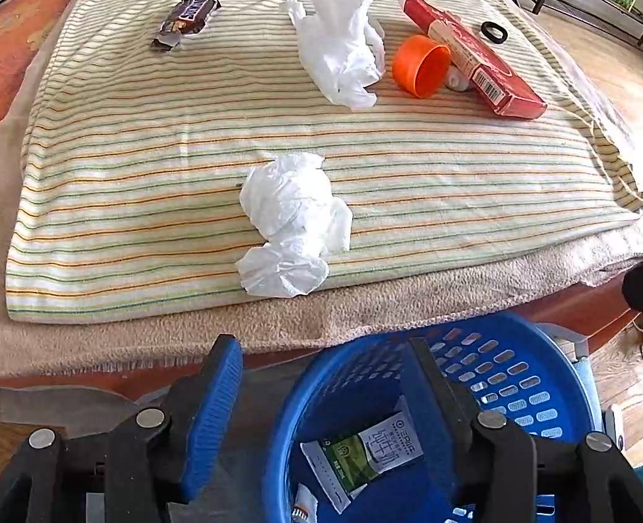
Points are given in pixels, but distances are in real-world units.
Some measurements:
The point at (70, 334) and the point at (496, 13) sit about 58 centimetres from each other.
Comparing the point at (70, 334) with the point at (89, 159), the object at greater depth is the point at (89, 159).
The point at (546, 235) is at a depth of 22 centimetres.
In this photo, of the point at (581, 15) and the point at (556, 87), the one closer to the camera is the point at (556, 87).
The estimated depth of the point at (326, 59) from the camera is 21 centimetres.
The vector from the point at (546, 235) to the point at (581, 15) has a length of 236 centimetres.
